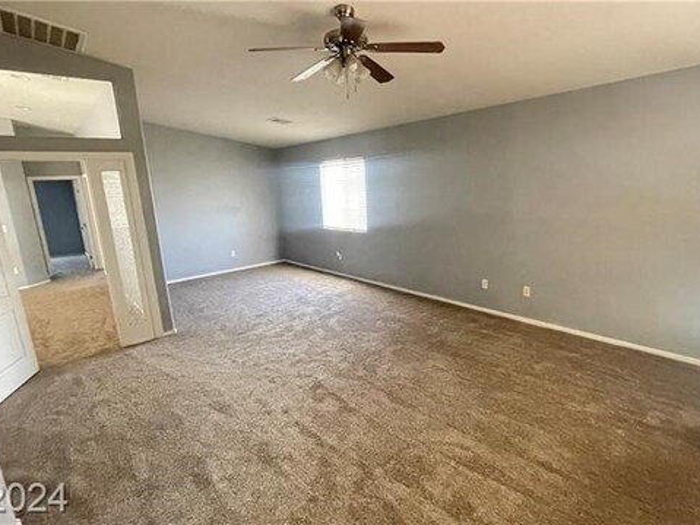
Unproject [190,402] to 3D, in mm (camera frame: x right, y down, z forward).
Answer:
(-1213, 1075, 2830)

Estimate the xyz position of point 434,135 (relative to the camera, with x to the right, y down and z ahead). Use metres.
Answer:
(1.10, -1.63, 4.64)

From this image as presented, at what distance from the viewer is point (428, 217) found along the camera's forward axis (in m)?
4.92

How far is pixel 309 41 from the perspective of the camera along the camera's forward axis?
2841 mm

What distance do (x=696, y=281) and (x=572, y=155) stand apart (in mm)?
1466

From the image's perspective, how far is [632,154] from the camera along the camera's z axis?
3.06 metres

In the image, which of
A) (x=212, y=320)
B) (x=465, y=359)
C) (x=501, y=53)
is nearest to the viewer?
(x=501, y=53)

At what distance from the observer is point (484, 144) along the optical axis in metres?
4.13

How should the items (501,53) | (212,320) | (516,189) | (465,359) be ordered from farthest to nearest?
1. (212,320)
2. (516,189)
3. (465,359)
4. (501,53)

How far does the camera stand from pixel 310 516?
5.87 ft

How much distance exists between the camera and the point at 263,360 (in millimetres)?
3454

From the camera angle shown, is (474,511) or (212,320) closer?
(474,511)

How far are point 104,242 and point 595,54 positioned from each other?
15.3 ft

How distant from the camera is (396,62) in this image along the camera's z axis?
295cm

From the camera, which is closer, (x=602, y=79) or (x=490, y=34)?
(x=490, y=34)

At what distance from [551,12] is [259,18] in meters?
1.84

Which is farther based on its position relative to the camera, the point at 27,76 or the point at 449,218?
the point at 449,218

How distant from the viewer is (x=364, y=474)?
2025mm

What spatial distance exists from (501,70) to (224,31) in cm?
221

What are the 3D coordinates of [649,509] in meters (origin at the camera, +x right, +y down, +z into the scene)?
(1.45, 1.19, 1.72)

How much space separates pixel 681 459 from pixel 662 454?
8 centimetres

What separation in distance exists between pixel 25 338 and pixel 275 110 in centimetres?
353

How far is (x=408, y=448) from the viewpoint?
2207mm
